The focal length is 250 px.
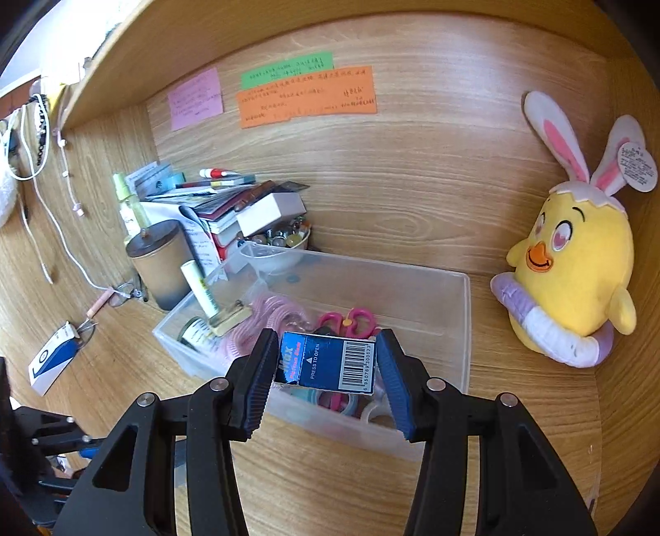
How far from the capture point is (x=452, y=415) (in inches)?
2.37

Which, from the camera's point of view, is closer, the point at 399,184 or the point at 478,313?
the point at 478,313

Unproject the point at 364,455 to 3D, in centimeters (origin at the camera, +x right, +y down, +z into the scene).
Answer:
(3.2, 14.7, 16.7)

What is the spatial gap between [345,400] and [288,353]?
0.352ft

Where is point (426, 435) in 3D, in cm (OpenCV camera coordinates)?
(3.1, 4.9, 6.2)

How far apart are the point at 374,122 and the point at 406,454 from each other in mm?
343

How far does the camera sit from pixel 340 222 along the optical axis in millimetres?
373

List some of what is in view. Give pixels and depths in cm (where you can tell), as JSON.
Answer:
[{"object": "yellow chick plush", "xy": [573, 264]}, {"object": "clear plastic bin", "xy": [450, 289]}, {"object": "small blue box", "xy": [328, 365], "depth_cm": 11.4}]

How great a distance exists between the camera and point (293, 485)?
0.491 ft

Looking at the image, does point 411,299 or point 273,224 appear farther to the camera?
point 273,224

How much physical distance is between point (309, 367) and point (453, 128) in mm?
289

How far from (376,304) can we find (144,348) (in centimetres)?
31.9

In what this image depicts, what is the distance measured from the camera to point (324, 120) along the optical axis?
29.0 centimetres

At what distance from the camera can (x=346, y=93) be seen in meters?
0.257

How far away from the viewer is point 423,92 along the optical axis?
8.73 inches

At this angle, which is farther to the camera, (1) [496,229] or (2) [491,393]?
(1) [496,229]

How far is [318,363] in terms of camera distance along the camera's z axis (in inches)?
4.50

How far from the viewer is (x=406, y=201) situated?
314 millimetres
